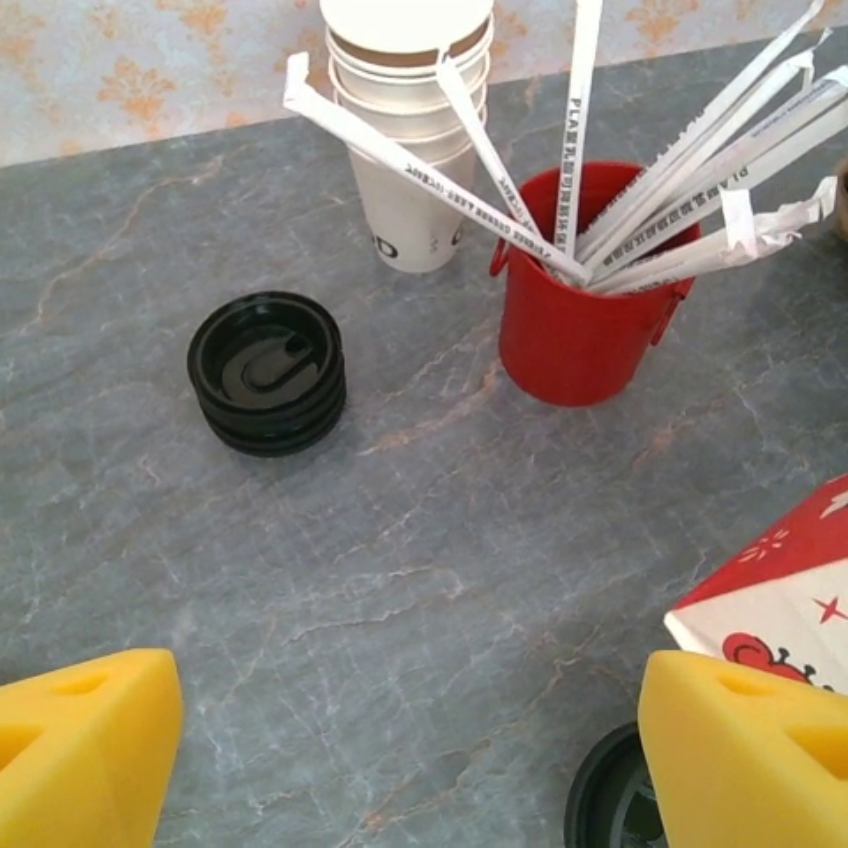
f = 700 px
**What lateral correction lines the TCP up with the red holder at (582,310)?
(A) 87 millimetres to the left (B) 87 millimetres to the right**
(B) 87 millimetres to the right

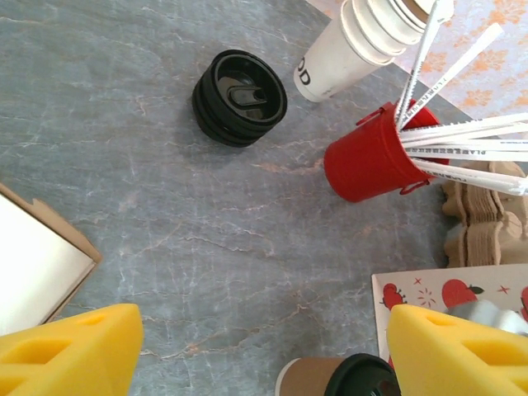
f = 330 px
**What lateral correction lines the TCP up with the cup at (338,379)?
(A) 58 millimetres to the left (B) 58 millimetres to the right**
(B) 58 millimetres to the right

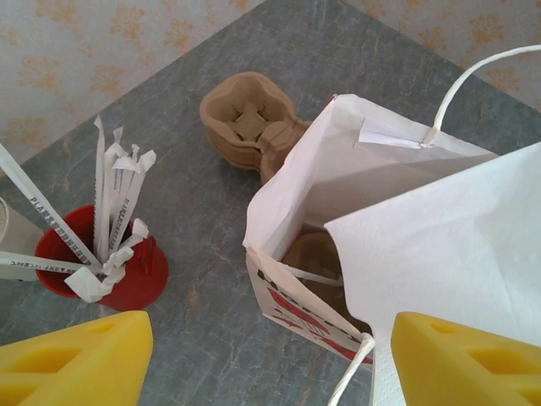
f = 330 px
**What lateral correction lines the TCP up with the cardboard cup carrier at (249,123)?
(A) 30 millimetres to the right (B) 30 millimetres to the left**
(B) 30 millimetres to the left

